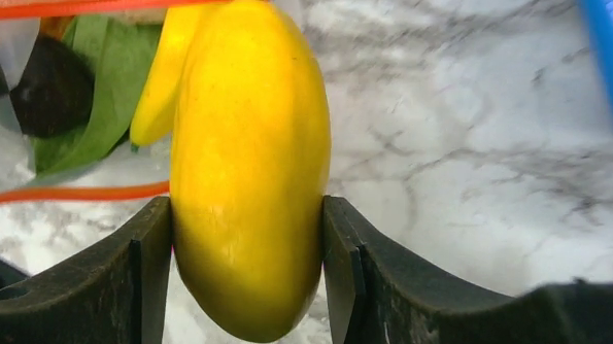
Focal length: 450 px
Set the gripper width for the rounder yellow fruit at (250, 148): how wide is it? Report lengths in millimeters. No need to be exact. 48
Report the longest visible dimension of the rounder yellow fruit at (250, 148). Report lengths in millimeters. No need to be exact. 106
